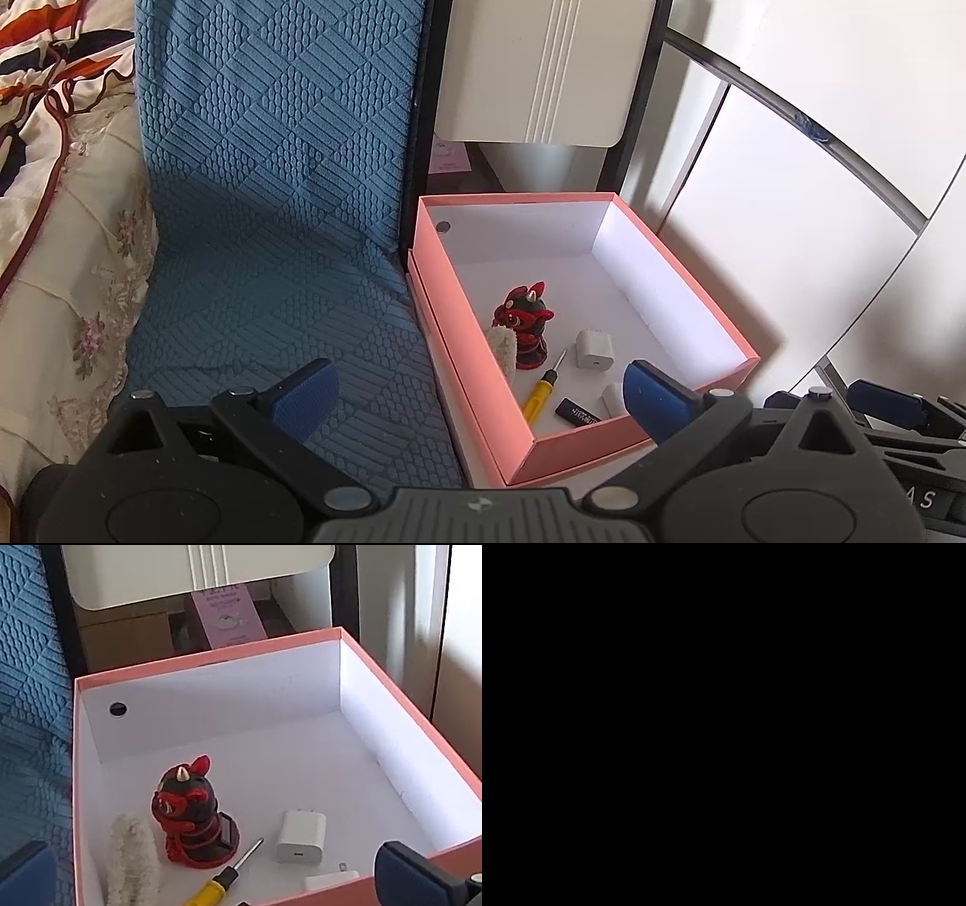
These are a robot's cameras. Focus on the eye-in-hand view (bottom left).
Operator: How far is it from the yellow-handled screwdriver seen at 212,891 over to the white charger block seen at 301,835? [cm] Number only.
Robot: 9.5
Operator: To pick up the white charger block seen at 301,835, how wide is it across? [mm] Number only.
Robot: 43
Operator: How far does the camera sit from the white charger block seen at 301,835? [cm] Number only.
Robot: 49.0
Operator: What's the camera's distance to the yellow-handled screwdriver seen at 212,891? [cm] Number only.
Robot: 46.1
